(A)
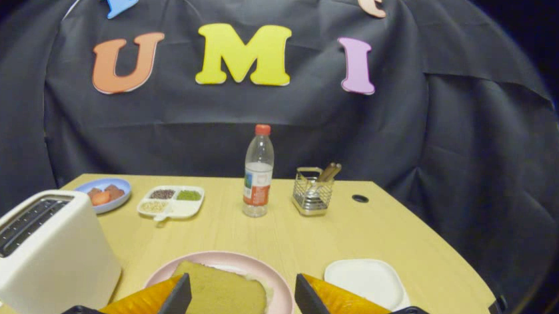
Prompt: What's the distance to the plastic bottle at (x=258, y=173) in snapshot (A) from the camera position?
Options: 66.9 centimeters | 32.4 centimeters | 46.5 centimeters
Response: 46.5 centimeters

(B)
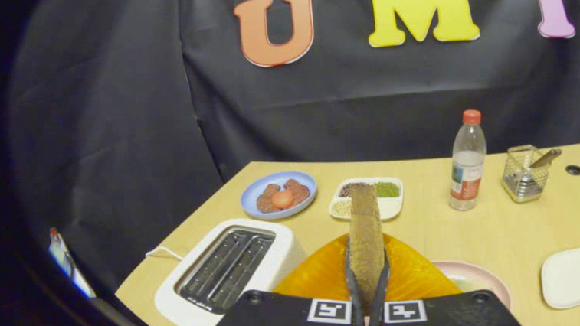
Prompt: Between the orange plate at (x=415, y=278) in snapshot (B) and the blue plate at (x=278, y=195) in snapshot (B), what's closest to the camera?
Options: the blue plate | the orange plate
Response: the orange plate

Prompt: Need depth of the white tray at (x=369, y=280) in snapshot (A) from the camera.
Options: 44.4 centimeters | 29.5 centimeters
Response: 29.5 centimeters

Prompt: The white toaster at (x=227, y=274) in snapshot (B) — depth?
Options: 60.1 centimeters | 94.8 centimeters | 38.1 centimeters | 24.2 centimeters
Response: 24.2 centimeters

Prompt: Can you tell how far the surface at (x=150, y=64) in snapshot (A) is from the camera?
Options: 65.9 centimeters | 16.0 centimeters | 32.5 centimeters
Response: 65.9 centimeters

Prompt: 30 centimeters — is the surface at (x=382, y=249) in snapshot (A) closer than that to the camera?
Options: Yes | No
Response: No

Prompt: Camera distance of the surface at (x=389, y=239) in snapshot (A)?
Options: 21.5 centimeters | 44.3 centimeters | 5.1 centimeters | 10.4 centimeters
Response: 44.3 centimeters

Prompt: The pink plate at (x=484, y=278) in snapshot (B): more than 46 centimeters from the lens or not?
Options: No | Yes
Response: No

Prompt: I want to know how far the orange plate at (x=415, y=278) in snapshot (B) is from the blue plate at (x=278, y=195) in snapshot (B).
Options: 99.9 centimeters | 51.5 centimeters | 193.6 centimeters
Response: 51.5 centimeters

